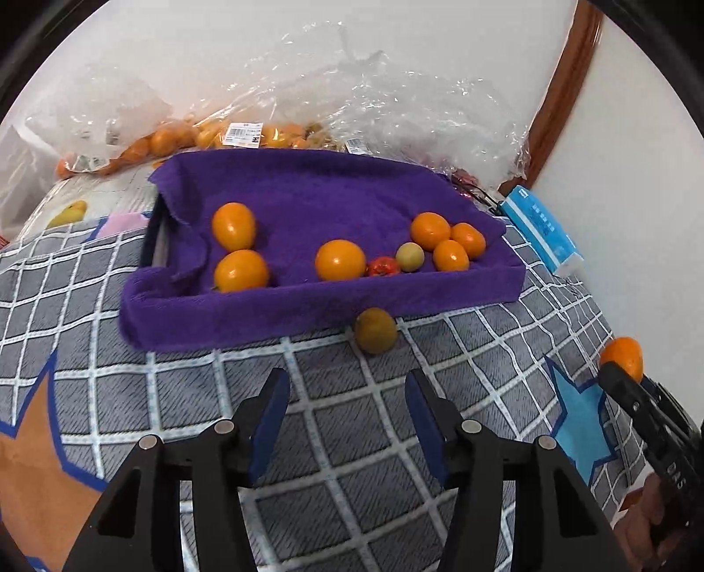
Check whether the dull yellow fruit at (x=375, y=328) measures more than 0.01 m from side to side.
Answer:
yes
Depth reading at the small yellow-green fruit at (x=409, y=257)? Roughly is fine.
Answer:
0.21 m
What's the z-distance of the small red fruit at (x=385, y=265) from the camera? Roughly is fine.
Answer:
0.19 m
